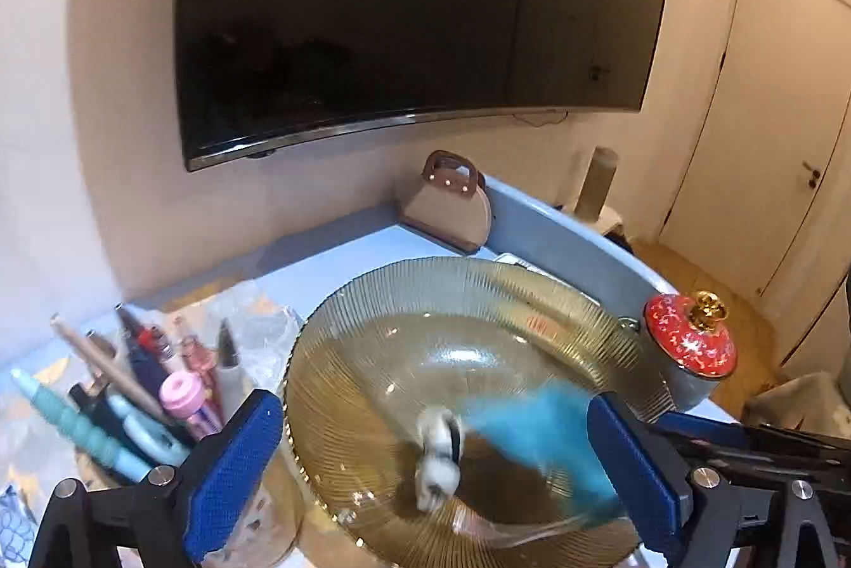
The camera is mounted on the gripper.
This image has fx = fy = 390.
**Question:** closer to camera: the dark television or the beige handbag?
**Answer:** the dark television

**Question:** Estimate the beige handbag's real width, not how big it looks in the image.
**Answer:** 9.9 cm

